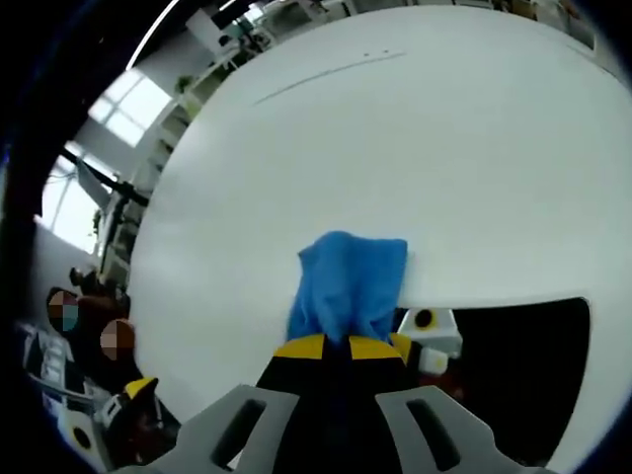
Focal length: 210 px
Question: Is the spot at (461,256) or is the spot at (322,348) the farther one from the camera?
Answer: spot at (461,256)

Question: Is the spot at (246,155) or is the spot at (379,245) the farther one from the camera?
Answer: spot at (246,155)

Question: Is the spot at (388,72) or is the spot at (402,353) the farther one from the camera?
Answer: spot at (388,72)

